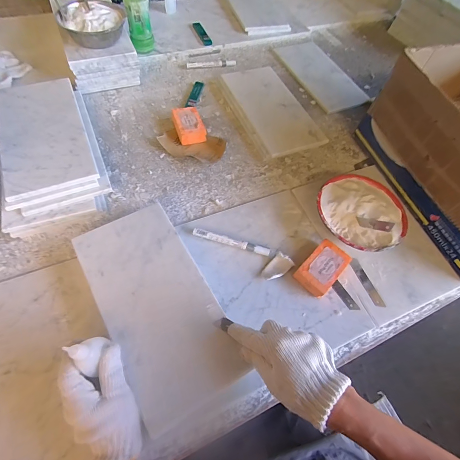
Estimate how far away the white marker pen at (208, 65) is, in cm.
79.9
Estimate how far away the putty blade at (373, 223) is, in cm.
49.5
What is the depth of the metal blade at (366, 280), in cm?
52.1
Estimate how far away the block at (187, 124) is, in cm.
65.8
